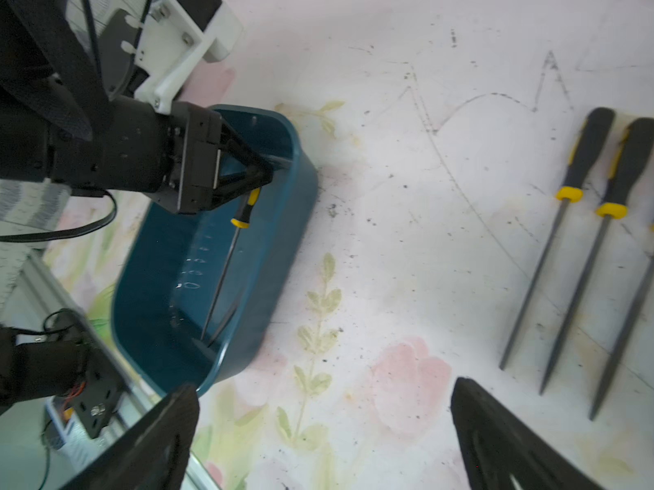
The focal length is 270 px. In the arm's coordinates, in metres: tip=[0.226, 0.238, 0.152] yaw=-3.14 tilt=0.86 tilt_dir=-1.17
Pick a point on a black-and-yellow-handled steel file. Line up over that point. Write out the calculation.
Black-and-yellow-handled steel file: at (596, 128)
Going straight down, the gripper lands at: (396, 363)
Error right in the image ≈ 0.146 m
Error up in the image ≈ 0.143 m
Image right, in the arm's axes = (cos(yaw), sin(yaw)) = (cos(-3.14), sin(-3.14)) = (-1.000, -0.002)
Image up, in the arm's axes = (-sin(yaw), cos(yaw)) = (0.002, -1.000)
Move = error right · image right + error up · image up = 0.146 · (-1.000, -0.002) + 0.143 · (0.002, -1.000) = (-0.146, -0.143) m
New position = tip + move = (0.226, 0.238) + (-0.146, -0.143) = (0.080, 0.095) m
Distance to move = √((-0.146)² + (-0.143)²) = 0.204 m
Lined up already (within 0.02 m)? 0.204 ≥ 0.02, so no
